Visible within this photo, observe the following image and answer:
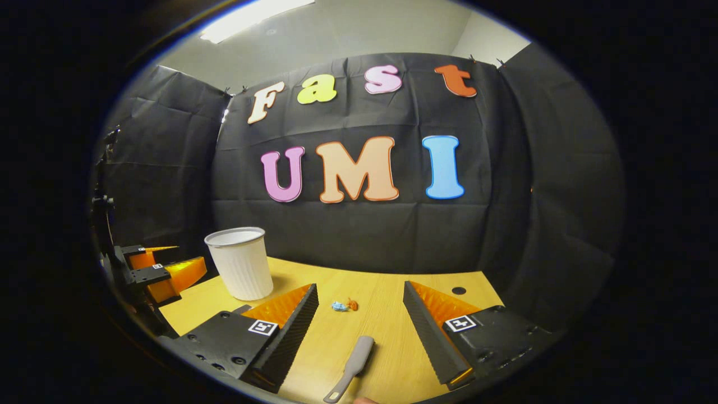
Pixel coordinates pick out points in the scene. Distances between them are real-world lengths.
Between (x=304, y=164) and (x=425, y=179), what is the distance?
497mm

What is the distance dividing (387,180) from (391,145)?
156 millimetres

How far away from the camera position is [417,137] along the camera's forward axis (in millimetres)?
614

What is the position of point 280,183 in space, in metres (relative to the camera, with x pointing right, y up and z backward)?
(-0.361, 0.117, -0.757)

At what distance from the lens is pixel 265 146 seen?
0.746 metres

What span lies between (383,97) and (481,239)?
0.787 metres

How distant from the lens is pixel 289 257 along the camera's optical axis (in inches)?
31.82

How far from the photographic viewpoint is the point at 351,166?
684 millimetres

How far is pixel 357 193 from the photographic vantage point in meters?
0.691

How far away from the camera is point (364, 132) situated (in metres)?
0.652

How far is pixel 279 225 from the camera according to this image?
79.0cm

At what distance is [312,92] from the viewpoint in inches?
26.20

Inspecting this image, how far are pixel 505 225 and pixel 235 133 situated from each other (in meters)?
1.497

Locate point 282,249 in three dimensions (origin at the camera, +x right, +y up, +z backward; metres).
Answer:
(-0.385, -0.245, -0.810)
